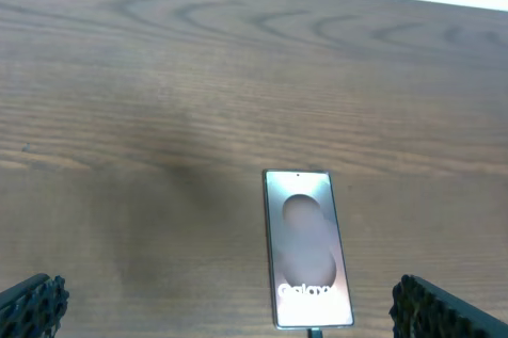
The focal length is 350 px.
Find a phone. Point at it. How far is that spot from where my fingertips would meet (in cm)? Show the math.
Where the fingertips would meet: at (225, 295), depth: about 9.5 cm
Phone: at (310, 289), depth: about 33.4 cm
Forward = object depth - fingertip depth = 33.4 - 9.5 = 23.9 cm
Right of the fingertips: about 7.9 cm
Down from the fingertips: about 7.9 cm
Total distance = sqrt(forward^2 + right^2 + down^2) = sqrt(23.9^2 + 7.9^2 + 7.9^2) = 26.4 cm
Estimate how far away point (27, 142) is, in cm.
36.2
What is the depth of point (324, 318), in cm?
32.5
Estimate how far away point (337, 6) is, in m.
0.561
